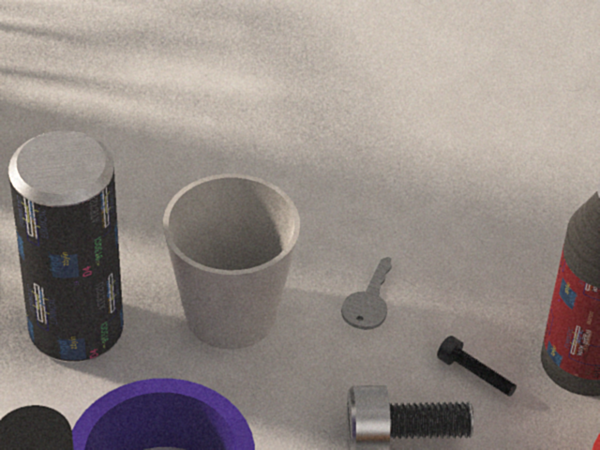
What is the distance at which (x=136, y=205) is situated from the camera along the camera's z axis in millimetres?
1068

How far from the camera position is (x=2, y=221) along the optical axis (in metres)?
1.056

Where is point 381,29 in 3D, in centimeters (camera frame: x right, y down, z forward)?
(5.4, -12.9, 118.4)

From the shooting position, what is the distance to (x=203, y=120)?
1120 millimetres

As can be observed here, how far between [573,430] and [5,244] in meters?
0.344

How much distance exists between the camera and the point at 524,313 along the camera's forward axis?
3.352 ft

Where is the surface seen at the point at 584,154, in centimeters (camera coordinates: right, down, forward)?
(17.7, -4.4, 111.1)

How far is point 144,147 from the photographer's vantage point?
3.615ft

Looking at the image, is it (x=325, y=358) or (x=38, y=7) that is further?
(x=38, y=7)

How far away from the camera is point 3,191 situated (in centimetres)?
107.3

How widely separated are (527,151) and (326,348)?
0.204 metres

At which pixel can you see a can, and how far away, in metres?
[67,244], 0.911 metres

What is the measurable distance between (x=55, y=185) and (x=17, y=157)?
0.028 meters

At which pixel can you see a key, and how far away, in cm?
(367, 302), 102.0 cm

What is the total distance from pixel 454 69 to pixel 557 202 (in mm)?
129

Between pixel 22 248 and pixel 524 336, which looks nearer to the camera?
pixel 22 248

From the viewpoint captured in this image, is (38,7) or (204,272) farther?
(38,7)

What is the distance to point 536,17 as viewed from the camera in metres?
1.197

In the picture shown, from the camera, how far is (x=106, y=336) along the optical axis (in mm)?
977
